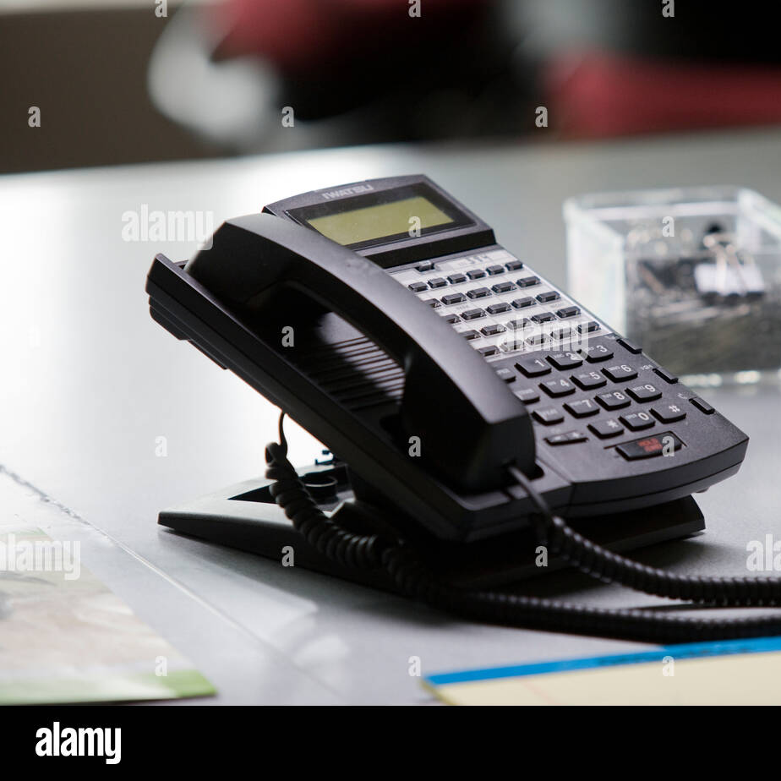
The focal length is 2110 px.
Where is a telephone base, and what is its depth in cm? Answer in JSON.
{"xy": [447, 558], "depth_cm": 85.2}
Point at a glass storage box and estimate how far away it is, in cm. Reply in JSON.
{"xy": [691, 276], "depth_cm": 117.8}
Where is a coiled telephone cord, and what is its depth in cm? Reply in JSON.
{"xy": [605, 568], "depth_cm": 83.8}
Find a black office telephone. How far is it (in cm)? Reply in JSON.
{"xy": [470, 412], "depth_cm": 82.8}
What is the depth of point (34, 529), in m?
0.937
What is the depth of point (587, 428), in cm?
88.7
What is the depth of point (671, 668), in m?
0.802
